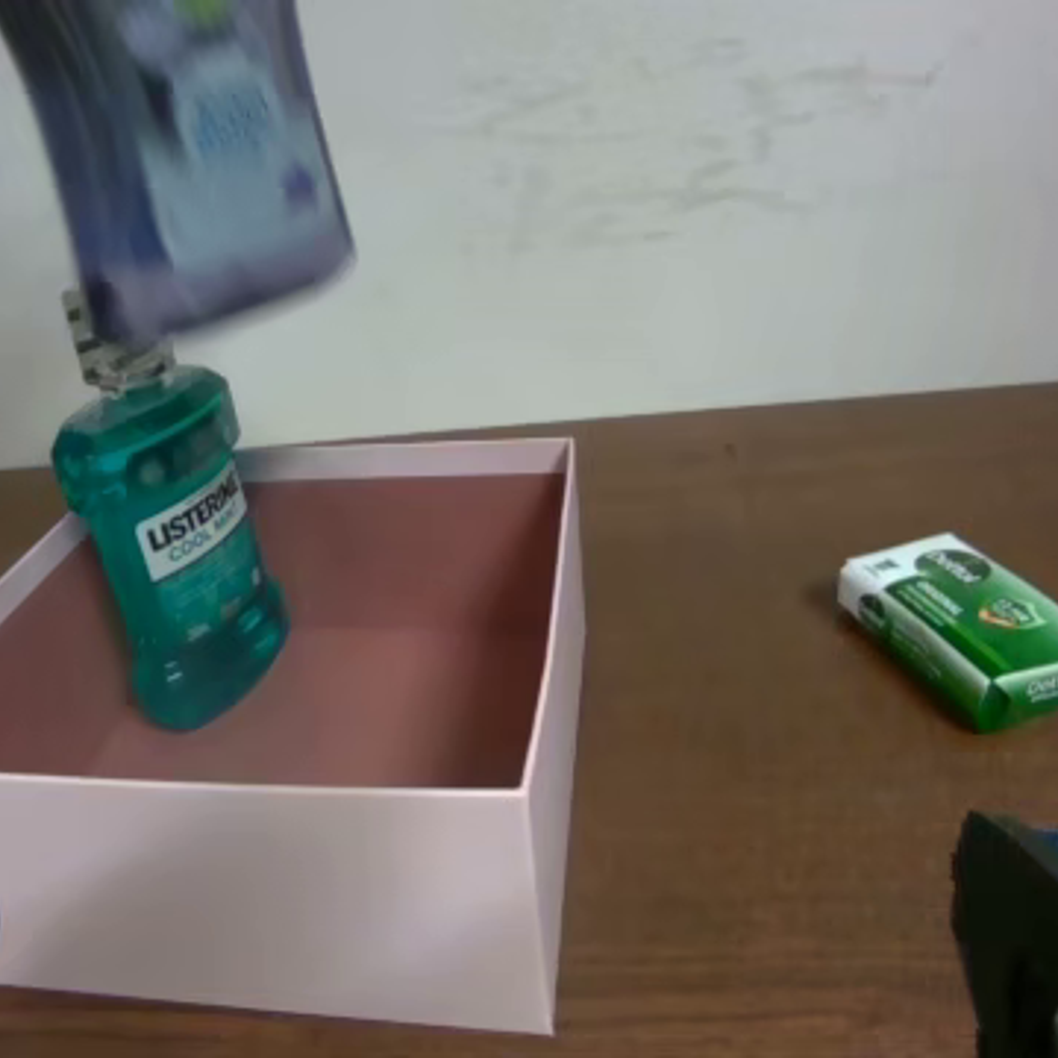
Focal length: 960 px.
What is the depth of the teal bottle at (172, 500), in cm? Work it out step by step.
True size: about 5.8 cm
Endpoints: (89, 522), (240, 483)
Size in pixels = sqrt((240 - 89)^2 + (522 - 483)^2) = 156 px
Depth = focal length * true size / size in pixels = 960 * 5.8 / 156 = 35.7 cm
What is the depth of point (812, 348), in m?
0.60
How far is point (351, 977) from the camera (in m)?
0.26
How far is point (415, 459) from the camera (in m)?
0.39
